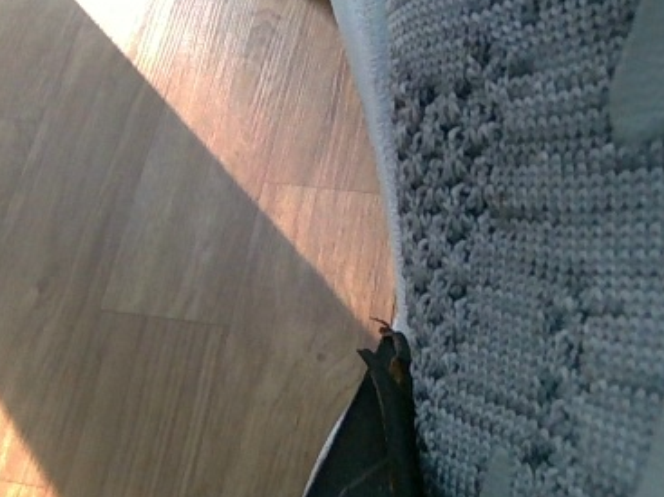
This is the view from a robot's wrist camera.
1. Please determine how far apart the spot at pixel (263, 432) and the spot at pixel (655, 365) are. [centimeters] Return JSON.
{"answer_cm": 44.8}
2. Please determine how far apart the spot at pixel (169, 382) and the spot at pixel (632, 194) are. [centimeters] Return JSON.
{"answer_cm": 47.6}
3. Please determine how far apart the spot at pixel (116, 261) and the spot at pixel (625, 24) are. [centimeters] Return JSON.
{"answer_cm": 51.8}
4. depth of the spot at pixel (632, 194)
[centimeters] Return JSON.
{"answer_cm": 6.4}
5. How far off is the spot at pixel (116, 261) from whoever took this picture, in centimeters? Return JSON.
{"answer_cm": 54.5}
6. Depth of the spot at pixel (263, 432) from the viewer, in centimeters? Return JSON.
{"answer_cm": 49.0}
